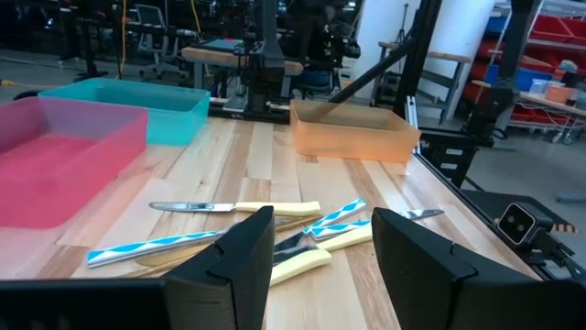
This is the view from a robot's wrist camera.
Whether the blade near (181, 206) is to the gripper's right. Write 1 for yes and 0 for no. 0
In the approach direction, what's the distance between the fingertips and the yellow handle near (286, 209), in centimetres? Something like 24.4 cm.
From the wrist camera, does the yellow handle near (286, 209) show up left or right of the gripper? I'm going with left.
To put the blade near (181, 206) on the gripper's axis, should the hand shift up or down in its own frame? Move the gripper down.
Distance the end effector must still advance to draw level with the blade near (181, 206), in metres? 0.233 m.
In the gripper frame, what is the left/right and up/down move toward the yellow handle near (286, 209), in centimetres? Go 2.4 cm left and 12.5 cm down.
